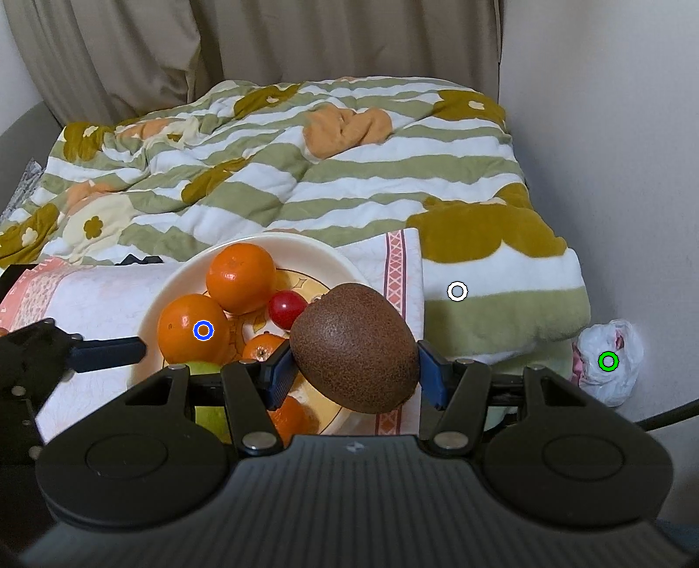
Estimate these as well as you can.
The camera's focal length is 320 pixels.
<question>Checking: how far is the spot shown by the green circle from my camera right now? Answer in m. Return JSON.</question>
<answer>{"result_m": 0.421}</answer>
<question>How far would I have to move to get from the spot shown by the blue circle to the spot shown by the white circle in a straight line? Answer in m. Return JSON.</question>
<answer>{"result_m": 0.287}</answer>
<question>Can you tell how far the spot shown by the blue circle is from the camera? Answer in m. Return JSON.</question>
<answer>{"result_m": 0.200}</answer>
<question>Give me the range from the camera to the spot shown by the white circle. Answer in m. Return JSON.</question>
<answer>{"result_m": 0.379}</answer>
